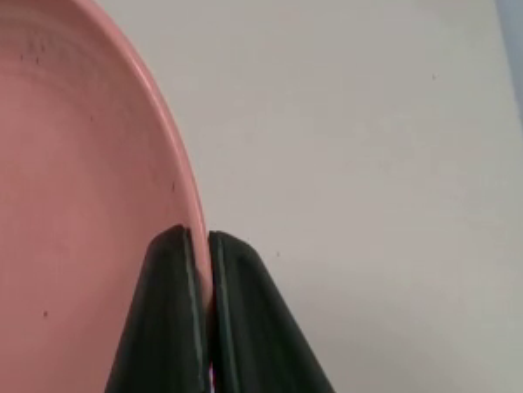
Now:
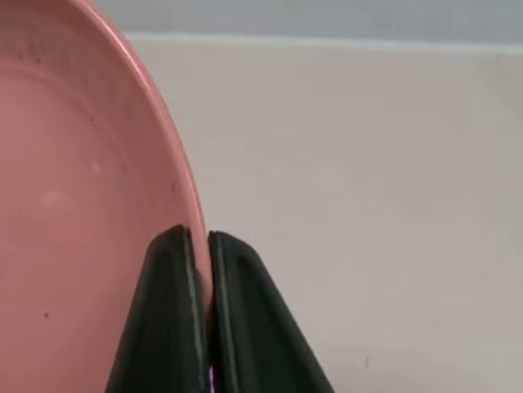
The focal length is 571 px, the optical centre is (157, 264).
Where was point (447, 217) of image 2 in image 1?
[351, 118]
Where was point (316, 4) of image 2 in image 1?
out of view
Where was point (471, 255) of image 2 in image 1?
[373, 155]
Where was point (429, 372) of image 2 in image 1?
[330, 272]
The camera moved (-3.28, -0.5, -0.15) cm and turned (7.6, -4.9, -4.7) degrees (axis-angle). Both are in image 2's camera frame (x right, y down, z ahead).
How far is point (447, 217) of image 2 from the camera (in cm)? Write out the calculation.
Same point in image 1: (351, 118)
Lens distortion: small
Corrected for the turn = (351, 118) rotated by (-7.6, 4.9, 4.7) degrees = (410, 211)
Parallax in x = 410 − 447 = -37 px
Pixels from centre = 410 − 157 = 253 px
Depth = (focal length × move right − pixels from centre × move ahead) / parallax = (571 × (-3.28) − 253 × (-0.15)) / (-37) = (-1872.88 − (-37.95)) / (-37) = -1834.93 / (-37) = 49.6 cm
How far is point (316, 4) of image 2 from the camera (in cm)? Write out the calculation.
Same point in image 1: out of view, so can't triangulate
Depth by eye ≈ 63.9 cm
